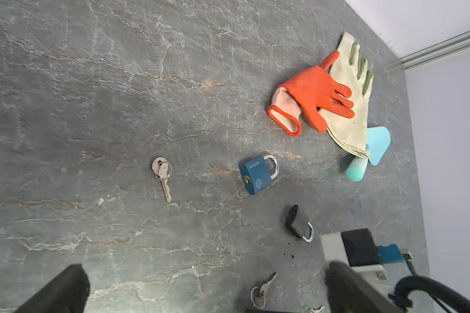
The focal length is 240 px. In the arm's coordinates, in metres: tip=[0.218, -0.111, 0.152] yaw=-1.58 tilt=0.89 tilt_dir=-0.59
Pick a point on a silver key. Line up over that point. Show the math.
Silver key: at (162, 176)
Spot straight below the gripper: (106, 241)
Error right in the image ≈ 0.050 m
Error up in the image ≈ 0.054 m
Image right, in the arm's axes = (cos(yaw), sin(yaw)) = (cos(-1.58), sin(-1.58)) = (-0.009, -1.000)
Image up, in the arm's axes = (-sin(yaw), cos(yaw)) = (1.000, -0.009)
Move = error right × image right + error up × image up = 0.050 × (-0.009, -1.000) + 0.054 × (1.000, -0.009) = (0.054, -0.050) m
Target = tip + move = (0.218, -0.111) + (0.054, -0.050) = (0.272, -0.161) m
Length of the move = √(0.054² + (-0.050)²) = 0.074 m
Already lined up (within 0.02 m)? 0.074 ≥ 0.02, so no
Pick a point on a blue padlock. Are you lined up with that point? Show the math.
Blue padlock: at (255, 176)
Spot straight below the gripper: (106, 241)
Error right in the image ≈ 0.165 m
Error up in the image ≈ 0.060 m
Image right, in the arm's axes = (cos(yaw), sin(yaw)) = (cos(-1.58), sin(-1.58)) = (-0.009, -1.000)
Image up, in the arm's axes = (-sin(yaw), cos(yaw)) = (1.000, -0.009)
Move = error right × image right + error up × image up = 0.165 × (-0.009, -1.000) + 0.060 × (1.000, -0.009) = (0.059, -0.166) m
Target = tip + move = (0.218, -0.111) + (0.059, -0.166) = (0.277, -0.277) m
Length of the move = √(0.059² + (-0.166)²) = 0.176 m
Lined up (within 0.02 m)? 0.176 ≥ 0.02, so no
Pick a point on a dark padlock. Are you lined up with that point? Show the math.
Dark padlock: at (295, 220)
Spot straight below the gripper: (106, 241)
Error right in the image ≈ 0.242 m
Error up in the image ≈ 0.008 m
Image right, in the arm's axes = (cos(yaw), sin(yaw)) = (cos(-1.58), sin(-1.58)) = (-0.009, -1.000)
Image up, in the arm's axes = (-sin(yaw), cos(yaw)) = (1.000, -0.009)
Move = error right × image right + error up × image up = 0.242 × (-0.009, -1.000) + 0.008 × (1.000, -0.009) = (0.006, -0.242) m
Target = tip + move = (0.218, -0.111) + (0.006, -0.242) = (0.224, -0.353) m
Length of the move = √(0.006² + (-0.242)²) = 0.242 m
Lined up (within 0.02 m)? 0.242 ≥ 0.02, so no
